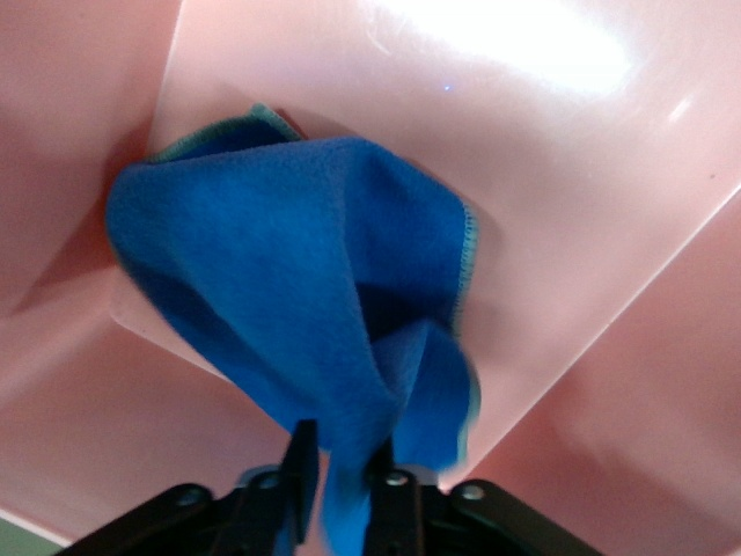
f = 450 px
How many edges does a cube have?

12 edges

What vertical offset, in the gripper frame, lies between the cloth @ (290, 278) and the gripper's approach axis, in cm?

6.2 cm up

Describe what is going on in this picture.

A gripper is pinching one end of a blue cloth with lighter stitched edging. The cloth is inside a shiny pink container, and a bright light reflects off the container's surface.

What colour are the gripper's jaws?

The gripper's jaws are black.

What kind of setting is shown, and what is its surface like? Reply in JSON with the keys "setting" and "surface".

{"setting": "inside a pink container", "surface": "smooth and shiny"}

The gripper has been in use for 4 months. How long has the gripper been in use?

4 months

